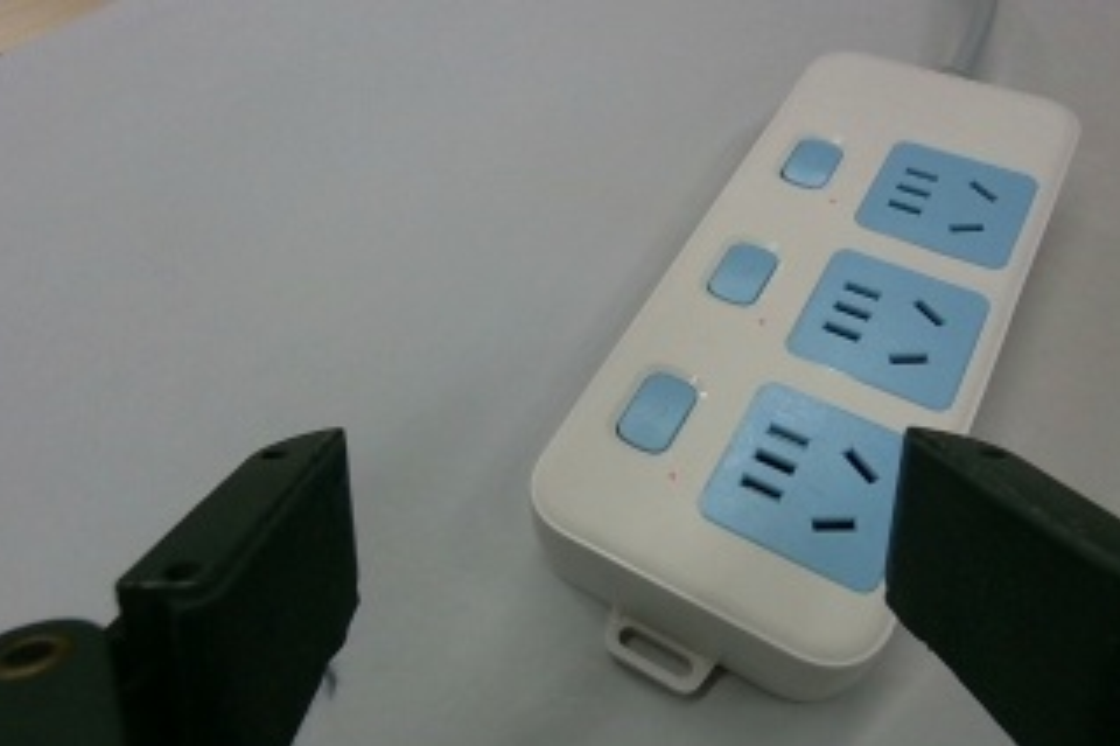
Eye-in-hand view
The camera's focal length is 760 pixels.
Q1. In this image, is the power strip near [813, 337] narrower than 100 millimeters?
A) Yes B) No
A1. A

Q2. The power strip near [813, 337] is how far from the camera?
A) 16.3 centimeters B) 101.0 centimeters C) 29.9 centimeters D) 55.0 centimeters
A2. A

